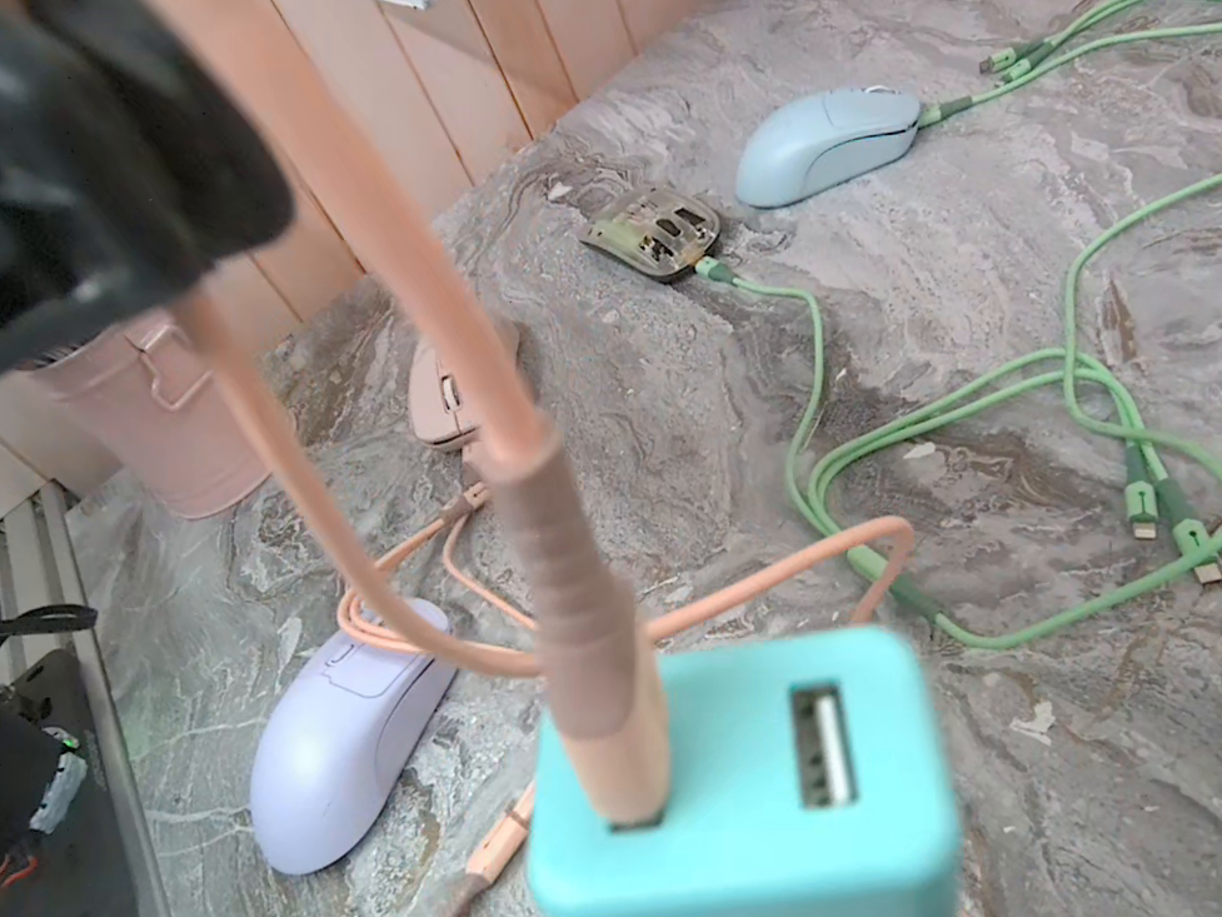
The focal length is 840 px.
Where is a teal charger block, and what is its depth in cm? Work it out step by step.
Position in the image: (747, 881)
Opposite edges: (530, 879), (956, 816)
Size in pixels = √((956 − 530)² + (879 − 816)²) = 431 px
Physical size ≈ 4.1 cm
Depth = focal length × physical size ÷ size in pixels = 840 × 4.1 ÷ 431 = 8.0 cm
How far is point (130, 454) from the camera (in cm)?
47.7
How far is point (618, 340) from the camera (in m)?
0.473
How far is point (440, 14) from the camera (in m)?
0.655
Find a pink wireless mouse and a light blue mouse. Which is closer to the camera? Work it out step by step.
Pink wireless mouse: pixel (347, 724), depth ≈ 32.1 cm
Light blue mouse: pixel (847, 130), depth ≈ 46.6 cm
Comparison: 32.1 < 46.6
Answer: pink wireless mouse
